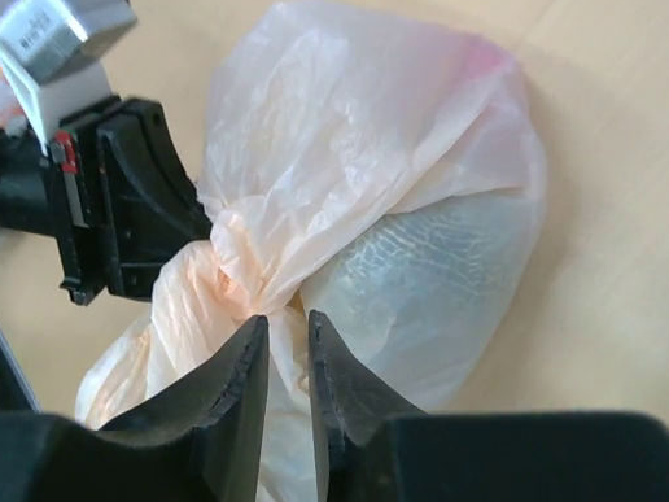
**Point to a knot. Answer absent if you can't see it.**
(236,261)

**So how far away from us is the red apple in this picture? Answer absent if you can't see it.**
absent

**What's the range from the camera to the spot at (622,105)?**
305 mm

